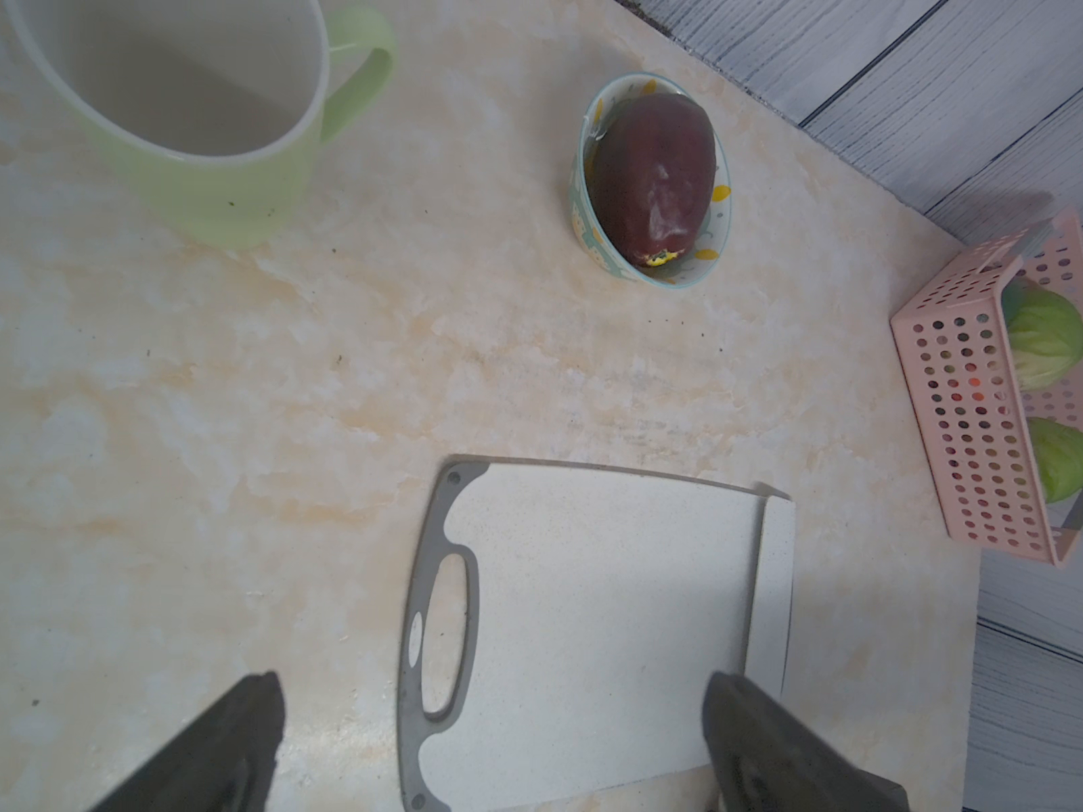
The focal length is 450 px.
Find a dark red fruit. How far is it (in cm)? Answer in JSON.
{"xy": [656, 153], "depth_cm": 25.2}
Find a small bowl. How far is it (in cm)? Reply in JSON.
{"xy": [688, 268], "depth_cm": 29.4}
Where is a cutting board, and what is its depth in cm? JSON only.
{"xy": [629, 576], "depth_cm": 33.0}
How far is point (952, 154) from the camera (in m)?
0.451
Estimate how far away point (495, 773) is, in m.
0.285
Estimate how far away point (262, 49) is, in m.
0.172
